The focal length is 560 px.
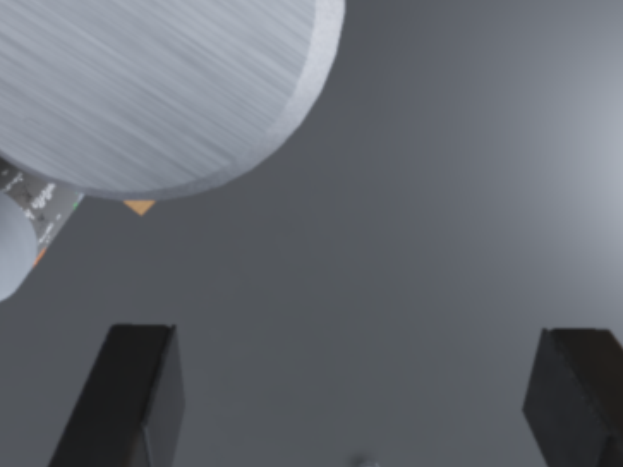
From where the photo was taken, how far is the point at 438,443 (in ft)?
1.01

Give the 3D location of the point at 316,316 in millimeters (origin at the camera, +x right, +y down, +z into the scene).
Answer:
(2, 37, 260)

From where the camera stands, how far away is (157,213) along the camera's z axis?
0.23m

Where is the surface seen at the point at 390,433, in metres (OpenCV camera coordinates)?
(0.040, 0.102, 0.302)

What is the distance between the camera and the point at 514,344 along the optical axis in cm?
27.0

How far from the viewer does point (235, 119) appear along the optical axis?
3.17 inches

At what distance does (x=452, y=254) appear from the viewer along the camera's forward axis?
0.24m

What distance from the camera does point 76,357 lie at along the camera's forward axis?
27.3cm

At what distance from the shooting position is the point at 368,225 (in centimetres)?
23.4

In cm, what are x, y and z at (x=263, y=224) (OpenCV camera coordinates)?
(-2.0, -0.4, 23.3)

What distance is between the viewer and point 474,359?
0.902 ft

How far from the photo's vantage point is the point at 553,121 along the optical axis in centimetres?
21.1
